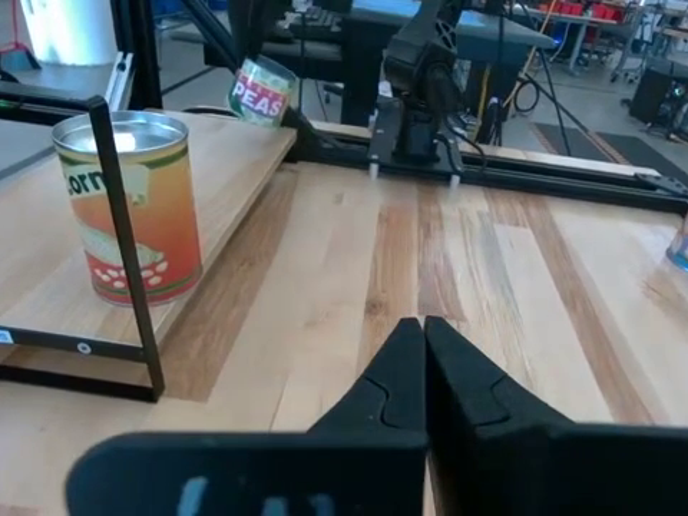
Comparing the spot at pixel (392, 79) with the spot at pixel (126, 321), the nearer to the camera is the spot at pixel (126, 321).
From the camera's viewpoint, the closer of the spot at pixel (334, 423) and the spot at pixel (675, 366) is the spot at pixel (334, 423).
The camera is separated from the spot at pixel (68, 403) by 280 mm.
The range from the camera to the spot at pixel (308, 321) is 360 mm.
The spot at pixel (377, 164) is at a depth of 596 mm.
